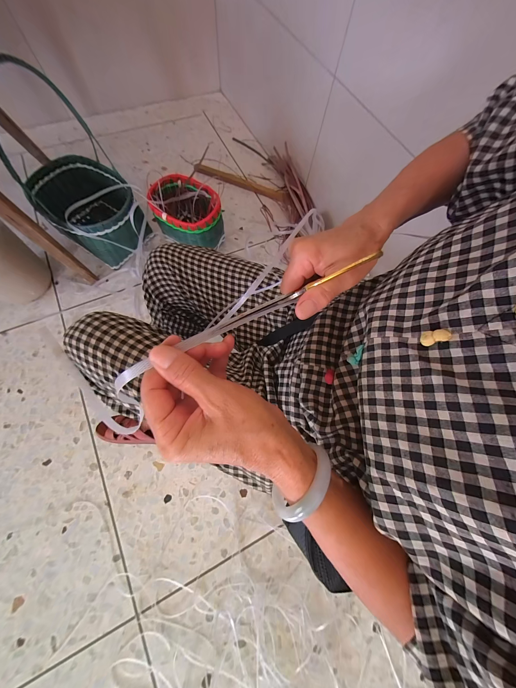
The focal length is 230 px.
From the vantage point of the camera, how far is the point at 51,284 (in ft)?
2.780

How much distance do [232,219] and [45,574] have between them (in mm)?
1266

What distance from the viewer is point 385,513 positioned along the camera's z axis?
0.555 ft

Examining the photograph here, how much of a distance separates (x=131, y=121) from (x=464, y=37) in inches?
56.03

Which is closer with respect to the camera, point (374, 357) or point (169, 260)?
point (374, 357)

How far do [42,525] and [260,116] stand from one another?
1749mm

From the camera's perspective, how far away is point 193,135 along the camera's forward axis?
120.7 cm

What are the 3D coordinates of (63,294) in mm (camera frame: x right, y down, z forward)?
(-700, -178, 824)

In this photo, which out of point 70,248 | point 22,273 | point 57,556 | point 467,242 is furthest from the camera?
point 70,248

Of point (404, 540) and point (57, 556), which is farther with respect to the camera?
point (57, 556)

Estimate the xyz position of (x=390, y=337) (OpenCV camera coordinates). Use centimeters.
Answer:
(11.0, -0.6, 19.1)

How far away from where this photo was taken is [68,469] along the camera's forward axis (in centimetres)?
65.7

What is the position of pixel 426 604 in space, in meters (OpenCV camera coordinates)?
(0.127, 0.195, 0.175)

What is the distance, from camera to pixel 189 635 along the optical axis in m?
0.556

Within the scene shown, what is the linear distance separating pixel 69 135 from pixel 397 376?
1.761m

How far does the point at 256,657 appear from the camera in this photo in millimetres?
551

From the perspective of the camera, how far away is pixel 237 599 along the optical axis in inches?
22.86

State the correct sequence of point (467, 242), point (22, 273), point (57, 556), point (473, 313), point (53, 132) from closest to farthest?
point (473, 313)
point (467, 242)
point (57, 556)
point (22, 273)
point (53, 132)

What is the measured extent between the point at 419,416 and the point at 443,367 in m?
0.038

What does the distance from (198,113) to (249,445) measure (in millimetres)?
1826

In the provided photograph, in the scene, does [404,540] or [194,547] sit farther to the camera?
[194,547]

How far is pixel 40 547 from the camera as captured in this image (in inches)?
23.47

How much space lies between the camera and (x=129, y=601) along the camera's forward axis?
0.573 meters
